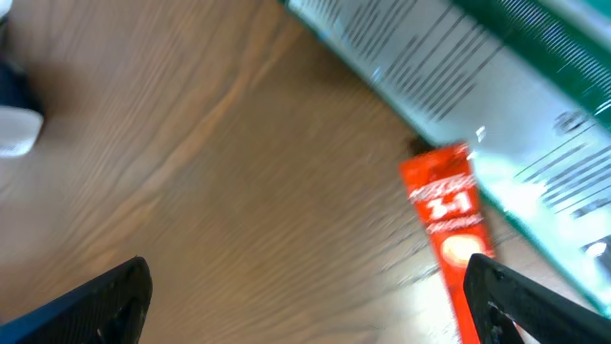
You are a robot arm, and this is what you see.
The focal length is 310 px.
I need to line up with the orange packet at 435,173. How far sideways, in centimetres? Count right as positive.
+6.5
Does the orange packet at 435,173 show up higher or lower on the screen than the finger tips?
higher
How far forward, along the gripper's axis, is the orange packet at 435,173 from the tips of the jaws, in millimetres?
67
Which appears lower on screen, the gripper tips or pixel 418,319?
pixel 418,319
